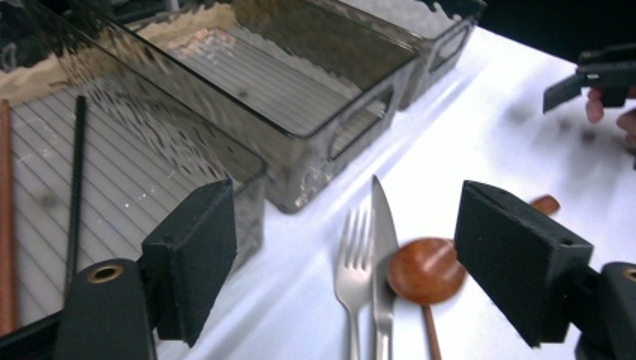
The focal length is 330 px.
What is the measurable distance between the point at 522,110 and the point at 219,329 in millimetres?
380

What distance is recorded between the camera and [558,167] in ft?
1.03

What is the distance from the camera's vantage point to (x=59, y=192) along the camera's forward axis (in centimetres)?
22.1

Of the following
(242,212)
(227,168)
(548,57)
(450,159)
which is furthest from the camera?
(548,57)

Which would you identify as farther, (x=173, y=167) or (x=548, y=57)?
(x=548, y=57)

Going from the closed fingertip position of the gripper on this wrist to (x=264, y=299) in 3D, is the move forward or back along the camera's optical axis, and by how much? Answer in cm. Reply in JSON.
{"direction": "forward", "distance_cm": 8.3}

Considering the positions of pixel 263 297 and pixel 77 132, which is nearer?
pixel 263 297

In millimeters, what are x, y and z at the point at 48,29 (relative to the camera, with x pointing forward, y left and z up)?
(252, 210, 118)

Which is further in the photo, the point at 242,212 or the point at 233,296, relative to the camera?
the point at 233,296

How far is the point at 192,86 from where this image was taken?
21.5 centimetres

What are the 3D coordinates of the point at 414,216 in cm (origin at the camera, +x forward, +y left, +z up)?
(25.1, -7.5, -2.8)

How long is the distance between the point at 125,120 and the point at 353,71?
8.18 inches

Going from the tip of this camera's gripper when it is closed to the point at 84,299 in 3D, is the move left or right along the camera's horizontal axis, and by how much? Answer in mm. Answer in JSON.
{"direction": "left", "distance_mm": 50}

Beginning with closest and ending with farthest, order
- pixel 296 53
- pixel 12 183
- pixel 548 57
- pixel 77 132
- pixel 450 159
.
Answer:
pixel 12 183 → pixel 77 132 → pixel 450 159 → pixel 296 53 → pixel 548 57

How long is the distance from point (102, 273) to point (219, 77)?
0.989ft

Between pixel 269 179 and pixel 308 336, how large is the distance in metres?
0.10

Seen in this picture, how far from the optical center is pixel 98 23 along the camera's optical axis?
248mm

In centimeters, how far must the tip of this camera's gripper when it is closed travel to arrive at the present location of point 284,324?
11.1

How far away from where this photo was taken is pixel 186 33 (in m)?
0.37

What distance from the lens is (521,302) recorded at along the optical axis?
2.93 inches

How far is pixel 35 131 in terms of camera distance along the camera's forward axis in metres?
0.25

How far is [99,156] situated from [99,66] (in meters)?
0.07

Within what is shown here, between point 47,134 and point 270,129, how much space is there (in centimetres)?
19.7

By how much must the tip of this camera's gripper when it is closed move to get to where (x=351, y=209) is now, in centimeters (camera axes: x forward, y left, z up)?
(13.4, -1.6, -1.5)

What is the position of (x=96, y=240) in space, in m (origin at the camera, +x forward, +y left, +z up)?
(0.203, 0.139, -0.038)

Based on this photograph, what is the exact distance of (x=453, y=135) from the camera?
32.2 cm

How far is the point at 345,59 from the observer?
31.6 cm
